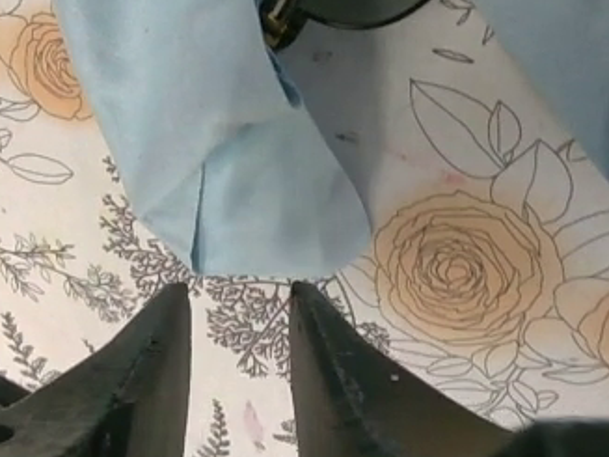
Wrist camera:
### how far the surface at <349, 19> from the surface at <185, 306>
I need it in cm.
Approx. 6.6 centimeters

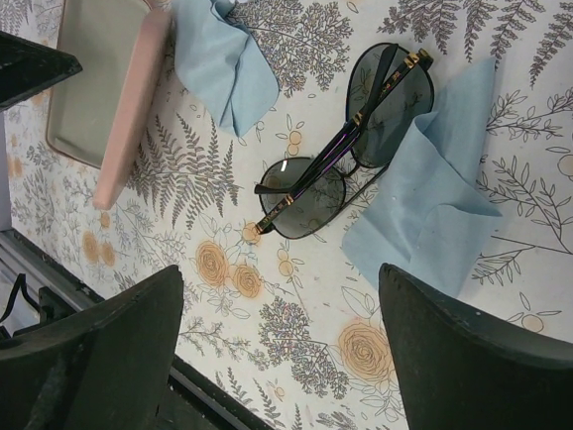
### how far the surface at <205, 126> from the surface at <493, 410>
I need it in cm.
Approx. 28.1 centimeters

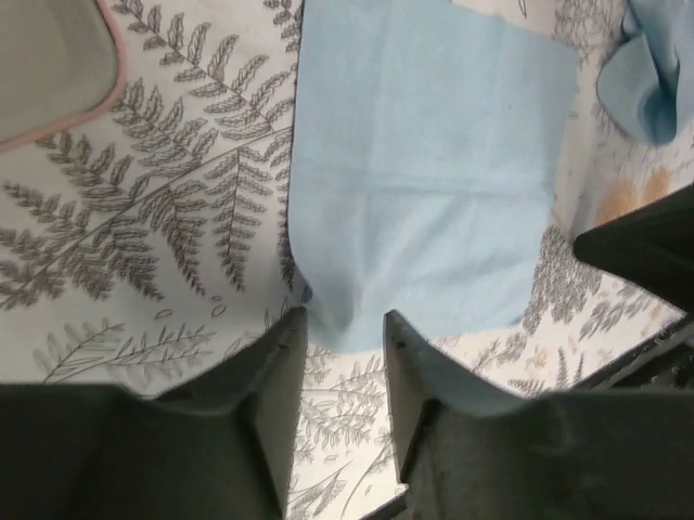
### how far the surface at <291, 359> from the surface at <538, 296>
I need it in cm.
Approx. 16.0 centimeters

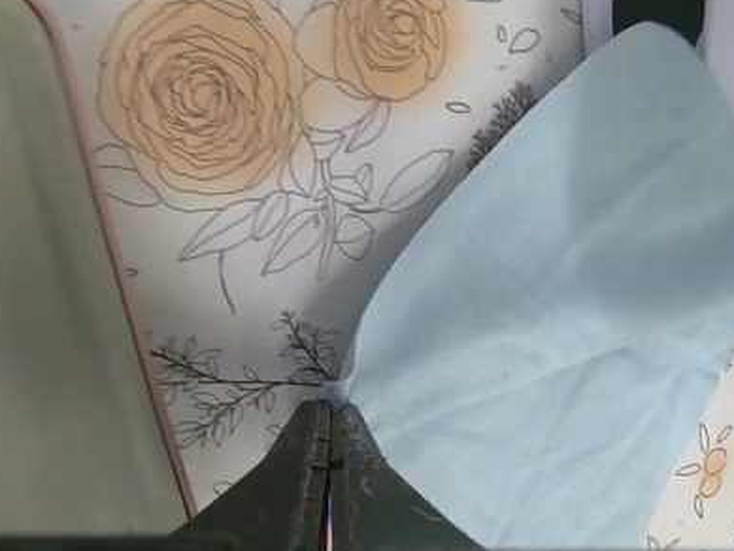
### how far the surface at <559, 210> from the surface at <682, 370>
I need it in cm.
Approx. 6.7 centimeters

